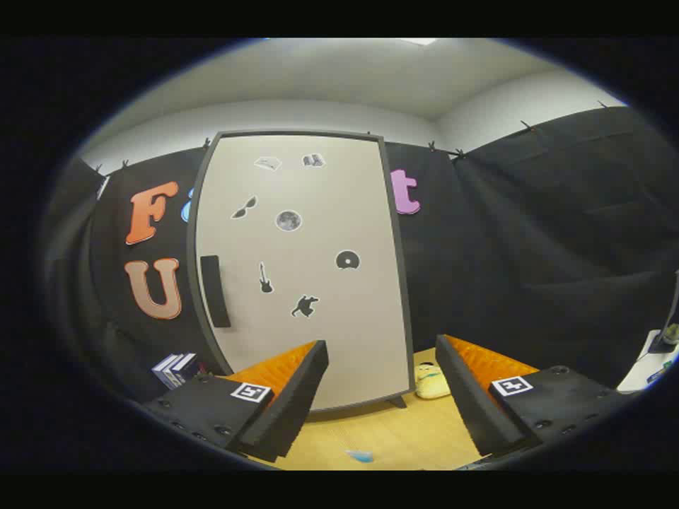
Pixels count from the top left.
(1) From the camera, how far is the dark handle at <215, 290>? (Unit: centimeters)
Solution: About 31.0 cm.
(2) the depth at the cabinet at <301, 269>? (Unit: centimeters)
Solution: About 38.5 cm.
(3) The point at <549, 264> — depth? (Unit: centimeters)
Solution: About 63.2 cm.
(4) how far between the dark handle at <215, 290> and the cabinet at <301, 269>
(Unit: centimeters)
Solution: About 14.9 cm.
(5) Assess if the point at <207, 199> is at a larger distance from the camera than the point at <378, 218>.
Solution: No.
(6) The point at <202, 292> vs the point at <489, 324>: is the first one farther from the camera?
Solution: No.
